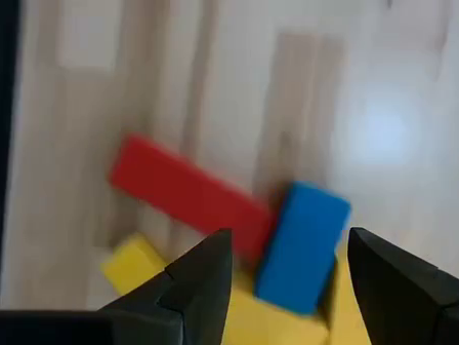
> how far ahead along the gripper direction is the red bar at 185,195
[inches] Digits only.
2.5
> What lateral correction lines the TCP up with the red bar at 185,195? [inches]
left by 1.9
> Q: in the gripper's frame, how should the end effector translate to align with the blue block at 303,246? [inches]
right by 0.4 / down by 1.0
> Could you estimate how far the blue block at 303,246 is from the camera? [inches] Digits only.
6.1
